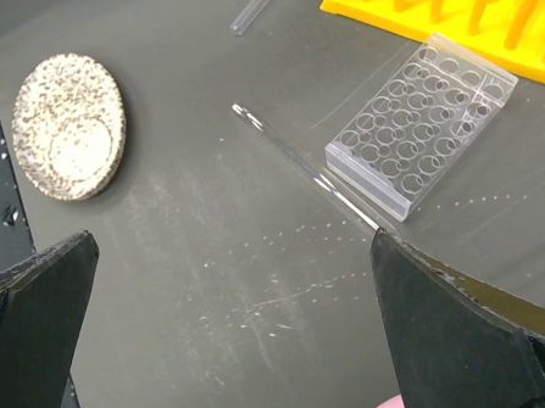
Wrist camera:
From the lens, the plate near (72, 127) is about 44.5 cm away.
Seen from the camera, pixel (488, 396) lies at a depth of 8.4 cm.
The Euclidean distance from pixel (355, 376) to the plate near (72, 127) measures 33.2 cm.
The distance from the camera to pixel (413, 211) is 37.6 cm.
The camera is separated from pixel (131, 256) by 39.9 cm.
